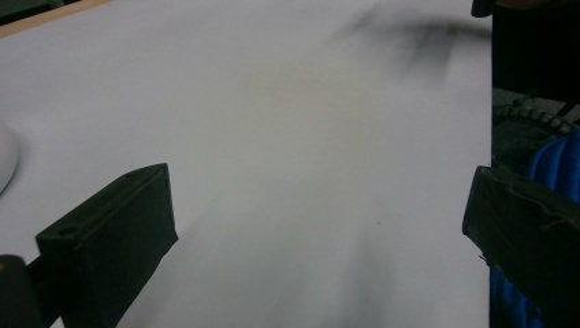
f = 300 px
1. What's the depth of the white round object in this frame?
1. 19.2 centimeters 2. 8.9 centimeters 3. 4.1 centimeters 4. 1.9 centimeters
1. 19.2 centimeters
